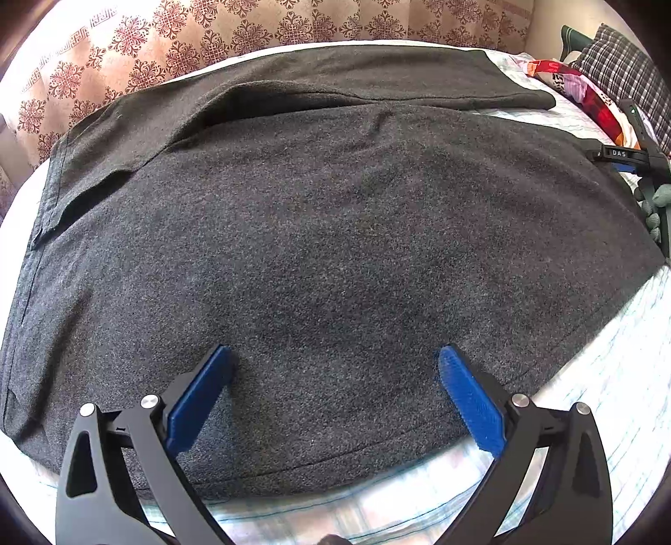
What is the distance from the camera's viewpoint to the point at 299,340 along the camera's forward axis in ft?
0.41

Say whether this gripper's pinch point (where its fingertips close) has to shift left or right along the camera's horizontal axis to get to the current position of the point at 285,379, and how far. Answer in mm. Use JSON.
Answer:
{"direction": "left", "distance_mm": 23}

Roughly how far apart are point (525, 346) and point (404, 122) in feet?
0.66

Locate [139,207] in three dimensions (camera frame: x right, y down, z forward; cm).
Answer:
(-15.0, -5.2, 15.3)

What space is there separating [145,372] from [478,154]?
293 millimetres

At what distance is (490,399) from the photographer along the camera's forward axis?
6.6 centimetres

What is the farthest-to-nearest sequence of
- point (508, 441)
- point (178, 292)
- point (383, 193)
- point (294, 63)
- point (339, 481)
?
point (294, 63), point (383, 193), point (178, 292), point (339, 481), point (508, 441)

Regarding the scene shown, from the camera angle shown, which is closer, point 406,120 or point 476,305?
point 476,305

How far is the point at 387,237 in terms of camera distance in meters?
0.15

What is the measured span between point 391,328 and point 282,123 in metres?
0.19

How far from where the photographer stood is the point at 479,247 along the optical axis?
0.490 ft

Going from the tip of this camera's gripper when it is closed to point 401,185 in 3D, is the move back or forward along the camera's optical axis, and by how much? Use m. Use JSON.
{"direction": "forward", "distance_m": 0.036}

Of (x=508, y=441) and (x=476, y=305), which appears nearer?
(x=508, y=441)

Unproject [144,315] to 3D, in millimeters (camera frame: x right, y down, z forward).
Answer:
(-111, 24, 121)

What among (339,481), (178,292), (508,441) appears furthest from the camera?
(178,292)

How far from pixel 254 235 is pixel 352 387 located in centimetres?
9.8

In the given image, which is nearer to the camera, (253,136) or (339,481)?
(339,481)

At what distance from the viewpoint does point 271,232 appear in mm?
145

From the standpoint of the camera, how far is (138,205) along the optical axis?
0.505 feet

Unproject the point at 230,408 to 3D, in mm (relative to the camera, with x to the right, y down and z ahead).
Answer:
(-50, 64, 104)

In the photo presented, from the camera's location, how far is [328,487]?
8.9 centimetres

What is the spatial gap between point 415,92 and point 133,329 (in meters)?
0.40

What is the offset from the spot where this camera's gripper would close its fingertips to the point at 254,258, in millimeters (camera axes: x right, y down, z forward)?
(-43, -44, 7)

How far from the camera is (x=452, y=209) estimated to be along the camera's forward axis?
16.0 cm

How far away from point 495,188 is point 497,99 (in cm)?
27.0

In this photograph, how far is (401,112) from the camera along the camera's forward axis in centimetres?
20.4

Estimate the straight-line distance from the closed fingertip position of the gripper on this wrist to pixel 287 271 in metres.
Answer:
0.04
